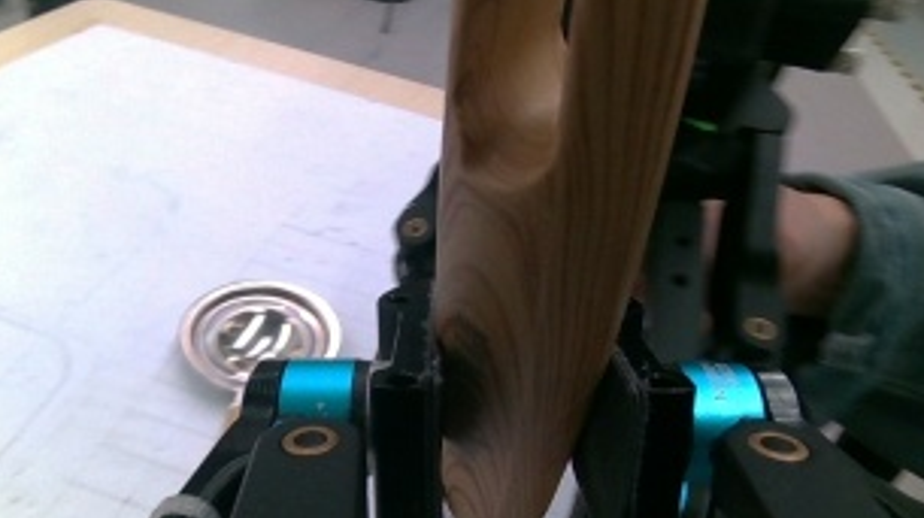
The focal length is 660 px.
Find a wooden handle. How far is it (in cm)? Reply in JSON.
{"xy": [543, 237], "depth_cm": 7.2}
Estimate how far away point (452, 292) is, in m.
0.081
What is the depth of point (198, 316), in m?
0.319
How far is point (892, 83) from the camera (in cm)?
315.8
